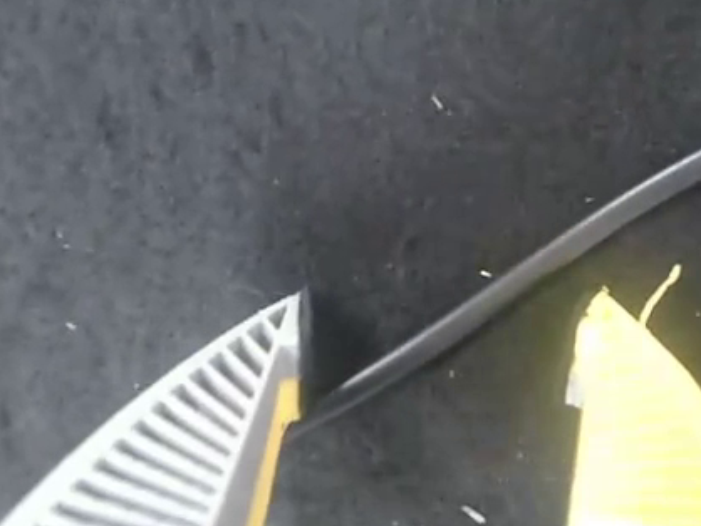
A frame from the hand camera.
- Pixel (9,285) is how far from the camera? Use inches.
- Somewhere near 4.9 in.
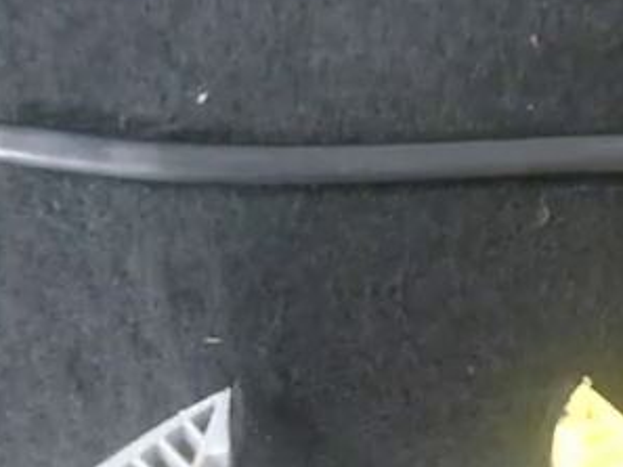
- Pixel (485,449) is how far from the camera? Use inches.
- Somewhere near 5.0 in.
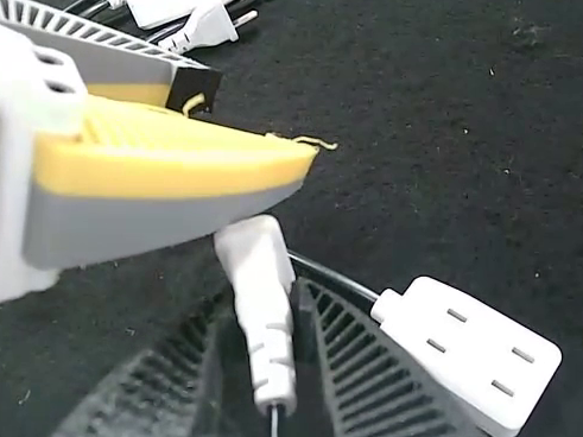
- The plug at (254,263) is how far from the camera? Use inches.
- Somewhere near 4.7 in.
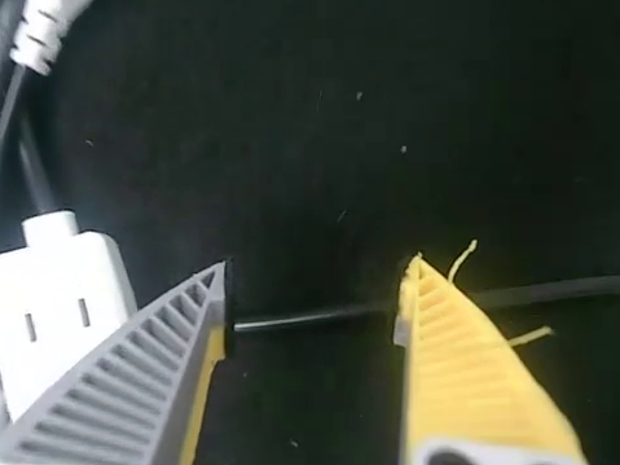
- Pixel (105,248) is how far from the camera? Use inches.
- Somewhere near 5.4 in.
